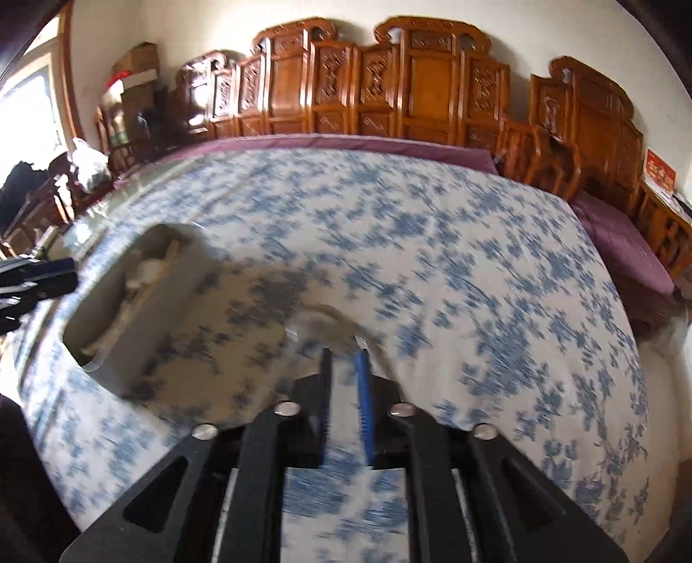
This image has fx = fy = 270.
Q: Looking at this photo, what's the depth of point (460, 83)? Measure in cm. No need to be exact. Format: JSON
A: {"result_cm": 79}
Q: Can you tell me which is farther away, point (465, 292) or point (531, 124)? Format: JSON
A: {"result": "point (531, 124)"}
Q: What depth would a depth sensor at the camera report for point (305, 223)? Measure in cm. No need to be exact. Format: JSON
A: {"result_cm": 35}
